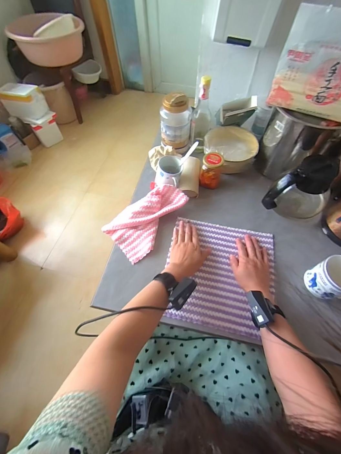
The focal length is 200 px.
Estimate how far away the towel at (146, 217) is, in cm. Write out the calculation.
Endpoints: (118, 247), (181, 191)
Actual size ≈ 25.1 cm
Size in the image = √((181 − 118)² + (247 − 191)²) = 84 px
Depth = focal length × actual size ÷ size in the image = 200 × 25.1 ÷ 84 = 59.8 cm
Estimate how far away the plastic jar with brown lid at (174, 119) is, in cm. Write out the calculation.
Endpoints: (181, 93), (178, 152)
Actual size ≈ 20.5 cm
Size in the image = √((181 − 178)² + (152 − 93)²) = 59 px
Depth = focal length × actual size ÷ size in the image = 200 × 20.5 ÷ 59 = 69.5 cm
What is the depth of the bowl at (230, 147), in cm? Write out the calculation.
Endpoints: (203, 149), (258, 149)
Actual size ≈ 18.9 cm
Size in the image = 258 − 203 = 55 px
Depth = focal length × actual size ÷ size in the image = 200 × 18.9 ÷ 55 = 68.7 cm
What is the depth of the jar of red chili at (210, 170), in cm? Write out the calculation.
Endpoints: (215, 152), (207, 188)
Actual size ≈ 12.0 cm
Size in the image = √((215 − 207)² + (188 − 152)²) = 37 px
Depth = focal length × actual size ÷ size in the image = 200 × 12.0 ÷ 37 = 64.9 cm
